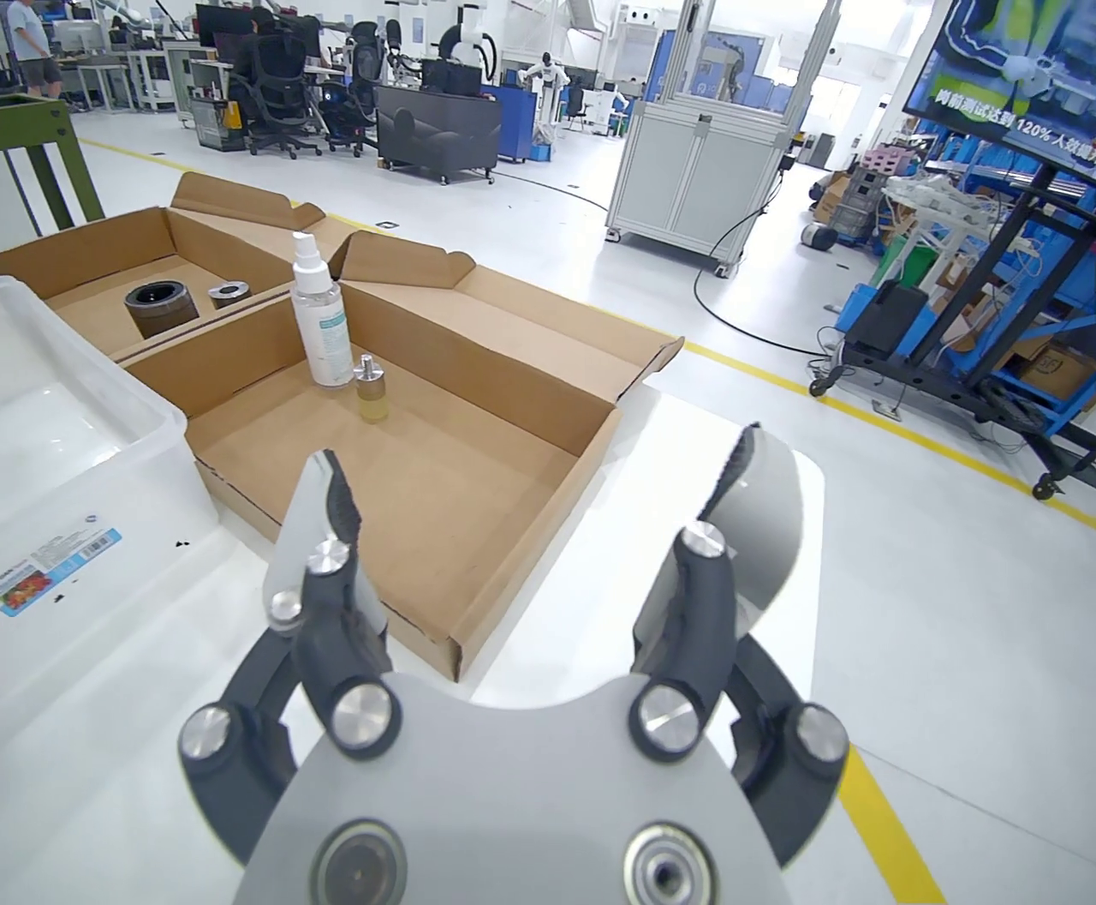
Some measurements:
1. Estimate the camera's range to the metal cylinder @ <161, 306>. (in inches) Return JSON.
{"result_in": 13.5}
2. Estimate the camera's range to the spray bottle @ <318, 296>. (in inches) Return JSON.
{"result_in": 13.0}
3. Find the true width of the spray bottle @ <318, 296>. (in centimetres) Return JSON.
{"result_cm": 4.0}
